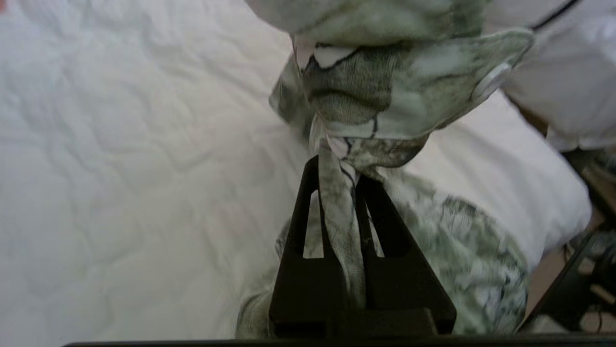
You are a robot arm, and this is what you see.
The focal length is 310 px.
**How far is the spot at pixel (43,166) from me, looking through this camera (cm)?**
40 centimetres.

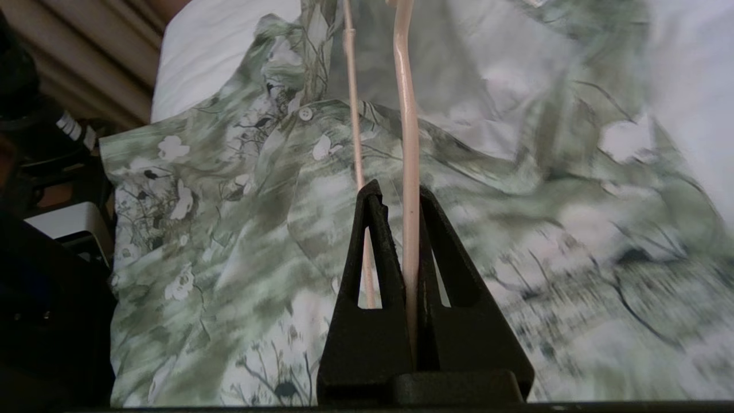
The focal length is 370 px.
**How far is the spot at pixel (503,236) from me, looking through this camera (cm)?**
26 centimetres.

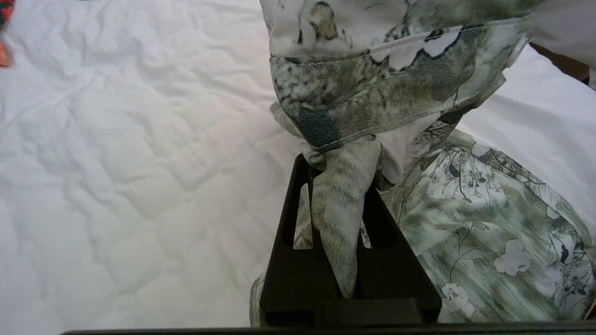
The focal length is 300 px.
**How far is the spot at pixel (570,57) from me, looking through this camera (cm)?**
87 centimetres.

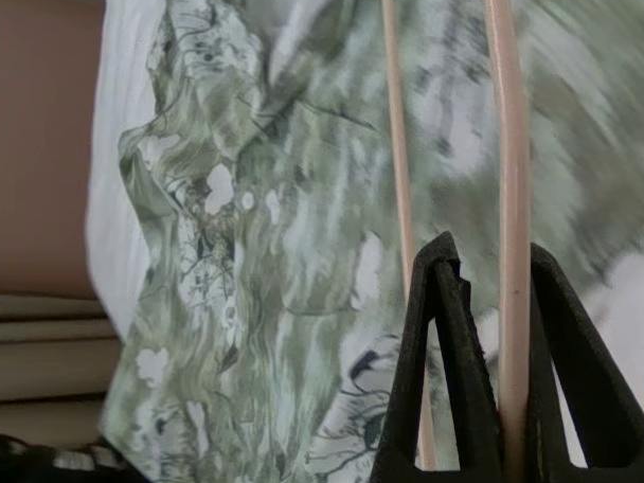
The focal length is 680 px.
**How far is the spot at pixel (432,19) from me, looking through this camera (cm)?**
30 centimetres.

